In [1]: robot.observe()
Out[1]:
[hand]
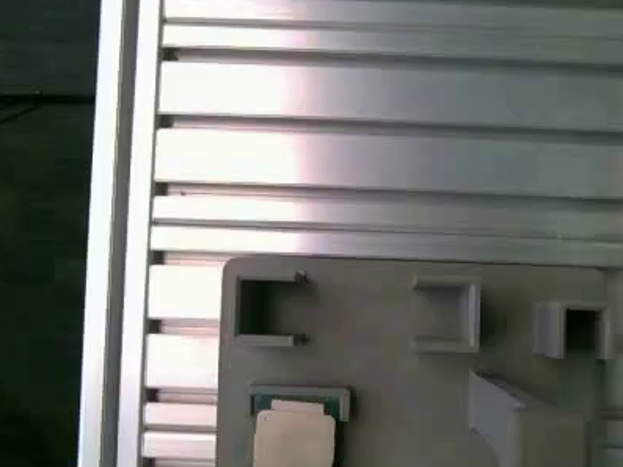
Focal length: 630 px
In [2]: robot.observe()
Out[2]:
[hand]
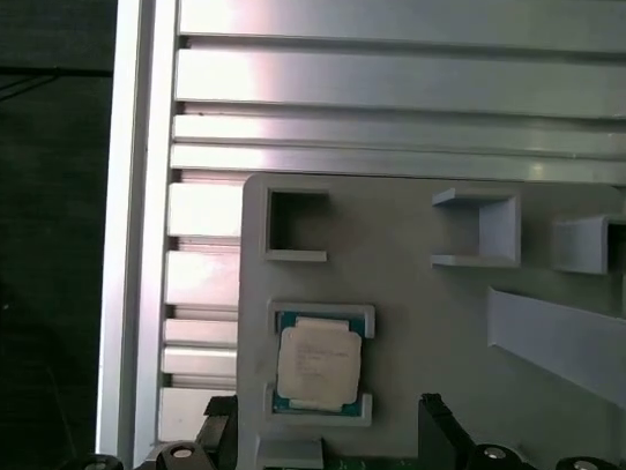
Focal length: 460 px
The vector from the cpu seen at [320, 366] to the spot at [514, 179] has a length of 6.1 inches.
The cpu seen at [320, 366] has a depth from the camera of 9.6 inches.
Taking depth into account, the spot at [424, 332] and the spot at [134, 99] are 8.5 inches apart.
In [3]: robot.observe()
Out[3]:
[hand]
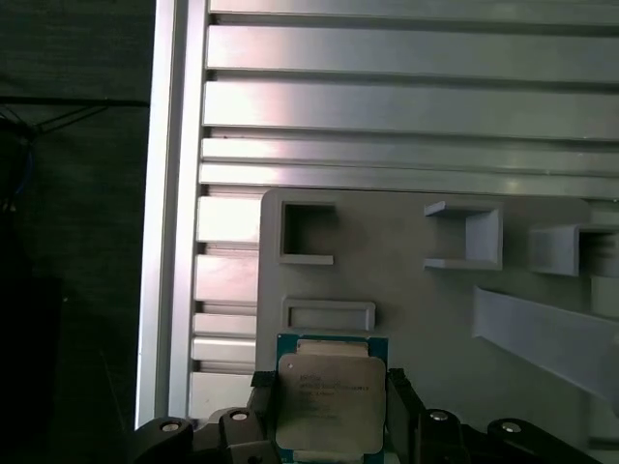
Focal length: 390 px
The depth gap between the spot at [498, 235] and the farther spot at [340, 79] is 2.2 inches.
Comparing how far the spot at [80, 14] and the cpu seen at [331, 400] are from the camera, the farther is the spot at [80, 14].
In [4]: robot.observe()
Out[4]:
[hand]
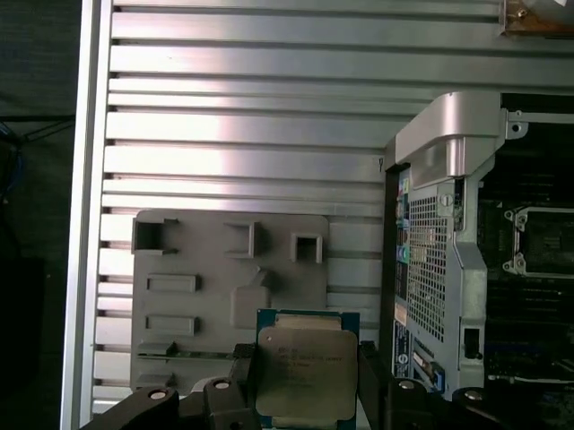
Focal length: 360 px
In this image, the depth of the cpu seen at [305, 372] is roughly 5.9 inches.
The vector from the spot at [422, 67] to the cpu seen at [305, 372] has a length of 15.1 inches.
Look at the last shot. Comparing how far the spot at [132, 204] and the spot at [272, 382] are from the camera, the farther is the spot at [132, 204].
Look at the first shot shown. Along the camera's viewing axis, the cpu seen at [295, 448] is 13.0 inches out.
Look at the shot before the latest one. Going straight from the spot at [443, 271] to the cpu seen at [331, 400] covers 5.3 inches.
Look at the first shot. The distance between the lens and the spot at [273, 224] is 14.5 inches.
